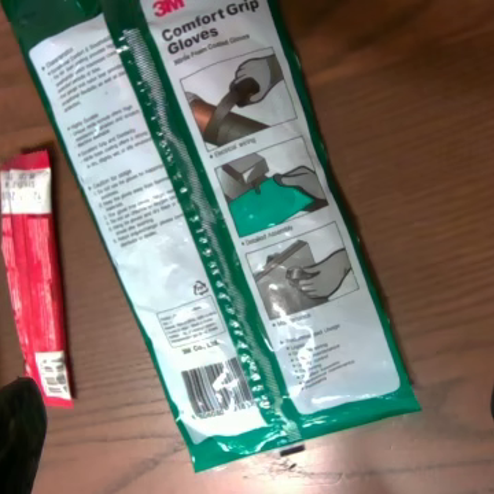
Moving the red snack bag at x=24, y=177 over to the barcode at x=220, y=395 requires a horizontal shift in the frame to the right.
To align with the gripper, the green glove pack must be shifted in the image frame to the right.
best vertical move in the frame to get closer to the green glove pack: up
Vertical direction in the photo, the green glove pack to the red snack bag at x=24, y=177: down.
